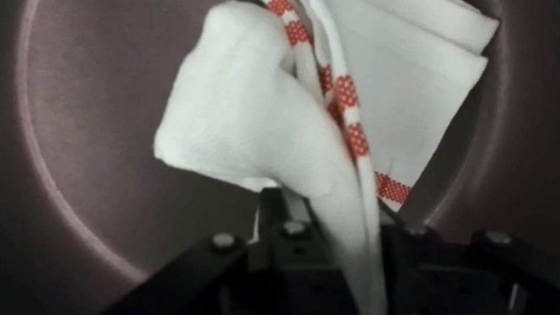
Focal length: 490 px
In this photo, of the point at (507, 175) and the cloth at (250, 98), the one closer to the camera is the cloth at (250, 98).
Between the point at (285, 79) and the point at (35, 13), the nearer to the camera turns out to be the point at (285, 79).
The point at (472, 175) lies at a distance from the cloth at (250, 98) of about 15.1 centimetres.
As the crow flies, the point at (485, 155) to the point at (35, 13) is 23.0 centimetres.
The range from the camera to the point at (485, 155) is 25.0 centimetres.
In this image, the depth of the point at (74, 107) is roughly 23.9 centimetres.
